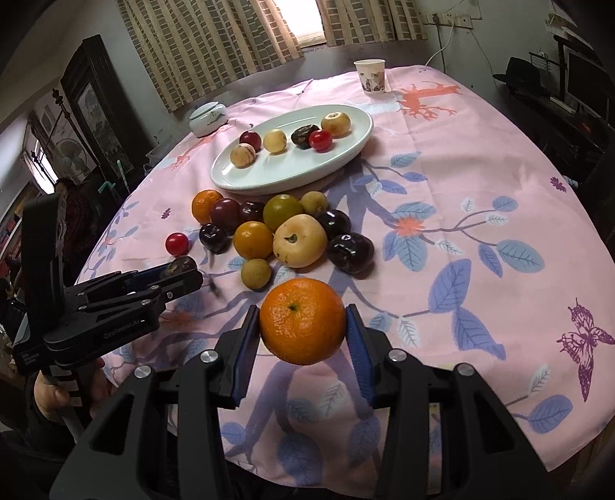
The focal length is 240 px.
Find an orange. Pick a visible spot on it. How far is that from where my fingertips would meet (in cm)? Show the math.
Where the fingertips would meet: pixel (306, 316), depth ≈ 12.9 cm
Orange: pixel (302, 313), depth ≈ 10.3 cm
Forward = object depth − fingertip depth = 10.3 − 12.9 = -2.6 cm
Right of the fingertips ≈ -0.2 cm
Down from the fingertips ≈ -0.9 cm
Straight-line distance = √(forward² + right² + down²) = √((-2.6)² + (-0.2)² + (-0.9)²) = 2.8 cm
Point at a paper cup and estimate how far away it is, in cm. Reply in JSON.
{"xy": [370, 70], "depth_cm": 39.1}
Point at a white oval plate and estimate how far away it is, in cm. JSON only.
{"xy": [289, 162], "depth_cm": 32.2}
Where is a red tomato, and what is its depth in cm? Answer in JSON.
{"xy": [321, 139], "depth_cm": 29.8}
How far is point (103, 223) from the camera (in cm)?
143.5
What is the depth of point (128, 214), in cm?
45.1
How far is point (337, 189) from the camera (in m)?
0.259
